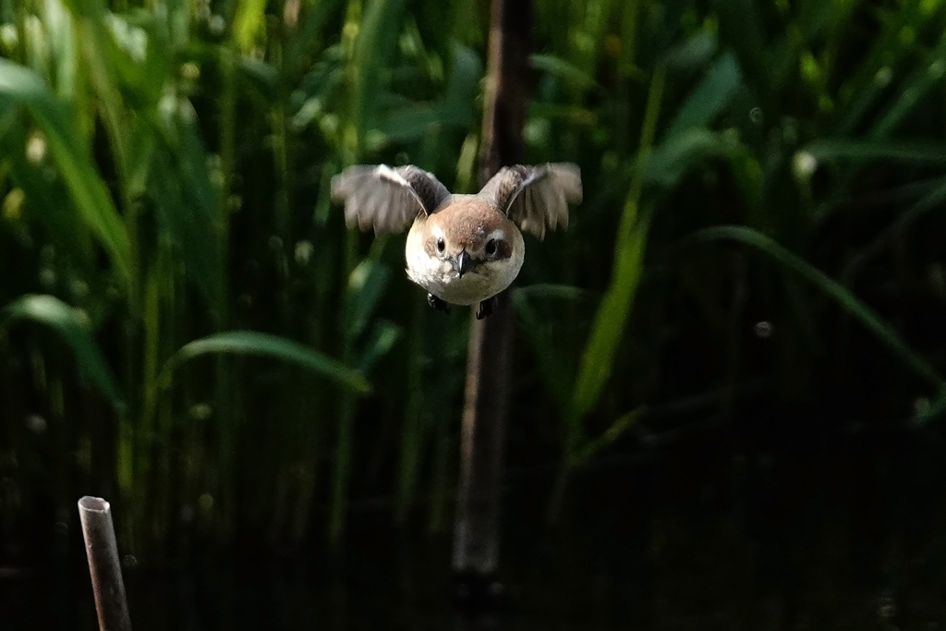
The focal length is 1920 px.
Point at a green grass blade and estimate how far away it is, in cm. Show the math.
Pixel: (620, 276)
Opposite edges: (575, 446), (662, 66)
Span in pixels = √((662 − 575)² + (446 − 66)²) = 390 px
True span ≈ 33.3 cm
Depth = focal length × true span / span in pixels = 1920 × 33.3 / 390 = 163.9 cm
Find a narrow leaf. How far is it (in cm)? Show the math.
Pixel: (267, 350)
Opposite edges: (182, 346), (363, 377)
Span in pixels = √((363 − 182)² + (377 − 346)²) = 184 px
True span ≈ 15.5 cm
Depth = focal length × true span / span in pixels = 1920 × 15.5 / 184 = 161.7 cm
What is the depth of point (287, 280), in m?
1.797
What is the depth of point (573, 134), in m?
1.800
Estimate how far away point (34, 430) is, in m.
1.922
